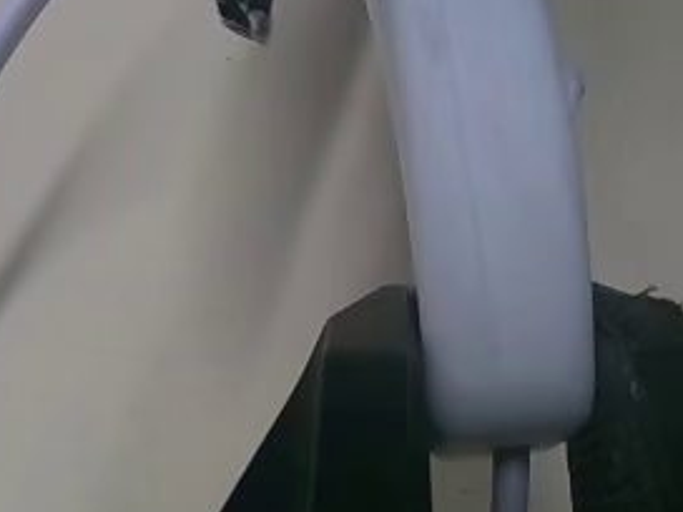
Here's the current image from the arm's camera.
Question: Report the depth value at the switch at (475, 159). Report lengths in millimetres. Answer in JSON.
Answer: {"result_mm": 76}

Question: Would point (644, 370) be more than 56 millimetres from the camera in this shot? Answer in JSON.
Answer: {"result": true}

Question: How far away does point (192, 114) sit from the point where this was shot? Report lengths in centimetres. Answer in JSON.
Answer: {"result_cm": 17.0}

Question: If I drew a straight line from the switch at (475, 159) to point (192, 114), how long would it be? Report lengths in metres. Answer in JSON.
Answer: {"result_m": 0.102}

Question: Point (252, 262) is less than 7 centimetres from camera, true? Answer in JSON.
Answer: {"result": false}

